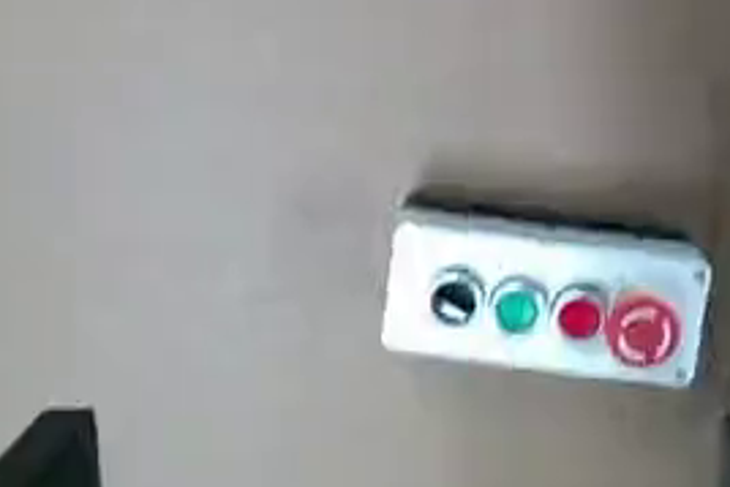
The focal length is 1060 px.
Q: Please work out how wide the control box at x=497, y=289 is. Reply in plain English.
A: Width-wise, the control box at x=497, y=289 comes in at 8.2 cm.
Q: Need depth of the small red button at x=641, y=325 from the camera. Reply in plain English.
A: The small red button at x=641, y=325 lies at roughly 55.4 cm from the camera.
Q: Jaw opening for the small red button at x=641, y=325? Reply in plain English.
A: The small red button at x=641, y=325 is approximately 3.7 cm in width.
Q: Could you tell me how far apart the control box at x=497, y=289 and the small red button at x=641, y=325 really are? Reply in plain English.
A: The 3D distance between the control box at x=497, y=289 and the small red button at x=641, y=325 comes to 7.8 cm.
